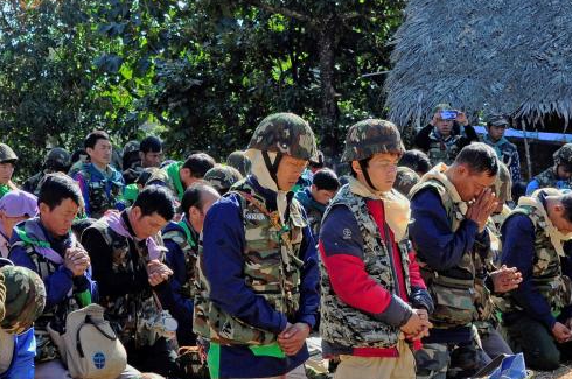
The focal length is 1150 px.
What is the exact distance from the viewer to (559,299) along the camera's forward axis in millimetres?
9256

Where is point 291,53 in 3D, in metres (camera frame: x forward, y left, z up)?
(20.32, -0.10, 2.39)

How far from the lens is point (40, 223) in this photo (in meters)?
8.07

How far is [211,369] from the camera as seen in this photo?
6.79m

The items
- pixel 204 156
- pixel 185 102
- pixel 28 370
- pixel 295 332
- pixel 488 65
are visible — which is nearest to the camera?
pixel 295 332

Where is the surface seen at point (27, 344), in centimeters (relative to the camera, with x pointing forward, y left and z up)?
(787, 174, -105)

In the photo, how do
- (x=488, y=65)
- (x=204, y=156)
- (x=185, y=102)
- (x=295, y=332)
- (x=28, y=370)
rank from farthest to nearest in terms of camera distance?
(x=185, y=102), (x=488, y=65), (x=204, y=156), (x=28, y=370), (x=295, y=332)

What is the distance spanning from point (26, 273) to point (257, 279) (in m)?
1.62

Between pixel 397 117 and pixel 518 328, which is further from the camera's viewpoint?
pixel 397 117

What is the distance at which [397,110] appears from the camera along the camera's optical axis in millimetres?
16369

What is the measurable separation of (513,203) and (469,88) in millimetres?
1724

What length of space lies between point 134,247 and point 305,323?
90.5 inches

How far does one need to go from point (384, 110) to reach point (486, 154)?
383 inches

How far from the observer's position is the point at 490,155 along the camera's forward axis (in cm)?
771

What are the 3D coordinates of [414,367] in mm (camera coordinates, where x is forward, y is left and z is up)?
(7635, -861, -1193)

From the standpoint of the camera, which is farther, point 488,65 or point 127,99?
point 127,99

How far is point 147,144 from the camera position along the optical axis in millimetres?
14524

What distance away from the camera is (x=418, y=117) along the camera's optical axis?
16067 mm

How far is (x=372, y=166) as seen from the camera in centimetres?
697

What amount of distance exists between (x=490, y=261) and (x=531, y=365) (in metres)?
1.09

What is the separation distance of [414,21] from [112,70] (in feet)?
20.0

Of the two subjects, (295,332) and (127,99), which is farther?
(127,99)

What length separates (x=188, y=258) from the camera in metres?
9.47
